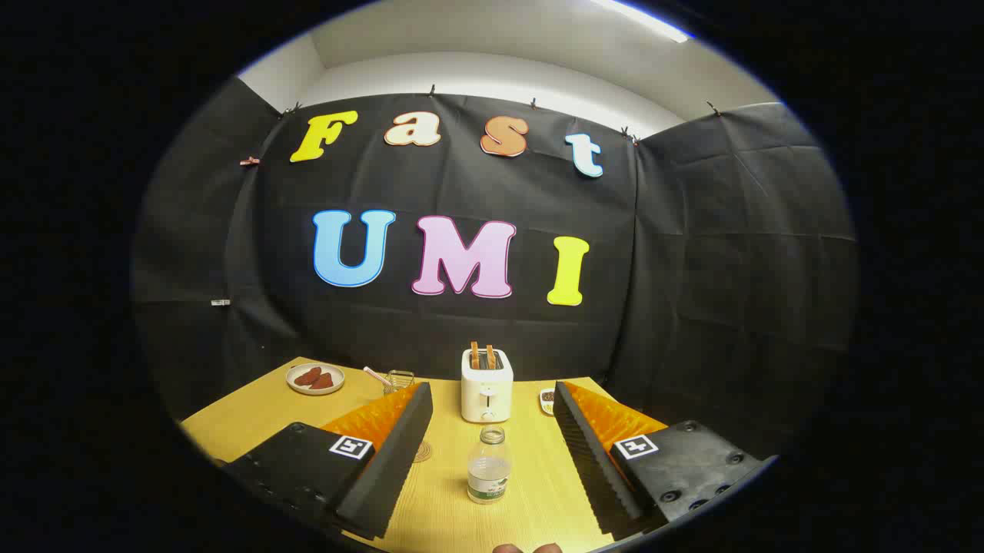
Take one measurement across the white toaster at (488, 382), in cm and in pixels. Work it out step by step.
True span: about 11.8 cm
Edge pixels: (460, 382), (513, 382)
Span in the image = 513 - 460 = 53 px
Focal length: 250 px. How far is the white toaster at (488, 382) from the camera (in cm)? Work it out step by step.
Distance from the camera = focal length * true span / span in the image = 250 * 11.8 / 53 = 55.7 cm
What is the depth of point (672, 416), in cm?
71.7
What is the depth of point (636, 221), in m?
0.98
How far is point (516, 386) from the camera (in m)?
0.77
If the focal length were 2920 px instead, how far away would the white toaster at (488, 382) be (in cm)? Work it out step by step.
Distance from the camera = focal length * true span / span in the image = 2920 * 11.8 / 53 = 650.1 cm
